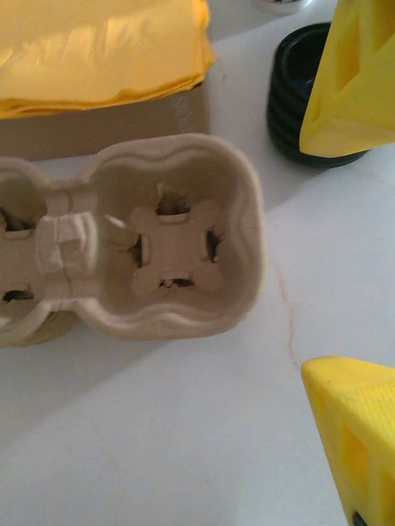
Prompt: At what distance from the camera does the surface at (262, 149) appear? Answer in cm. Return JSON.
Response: {"result_cm": 27.2}

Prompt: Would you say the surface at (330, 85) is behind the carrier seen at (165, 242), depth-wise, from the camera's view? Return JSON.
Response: {"result": false}

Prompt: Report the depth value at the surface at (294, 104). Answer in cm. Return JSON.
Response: {"result_cm": 20.3}

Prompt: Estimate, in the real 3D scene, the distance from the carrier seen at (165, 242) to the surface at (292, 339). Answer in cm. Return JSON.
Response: {"result_cm": 11.0}

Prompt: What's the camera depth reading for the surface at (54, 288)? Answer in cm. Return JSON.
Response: {"result_cm": 17.4}

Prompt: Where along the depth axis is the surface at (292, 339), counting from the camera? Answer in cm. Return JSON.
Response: {"result_cm": 22.2}

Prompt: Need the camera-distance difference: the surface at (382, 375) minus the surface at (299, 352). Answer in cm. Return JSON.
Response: {"result_cm": -13.8}

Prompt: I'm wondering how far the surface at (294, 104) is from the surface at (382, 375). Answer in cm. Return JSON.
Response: {"result_cm": 17.8}

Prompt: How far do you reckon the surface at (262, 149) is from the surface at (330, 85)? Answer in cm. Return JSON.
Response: {"result_cm": 21.0}

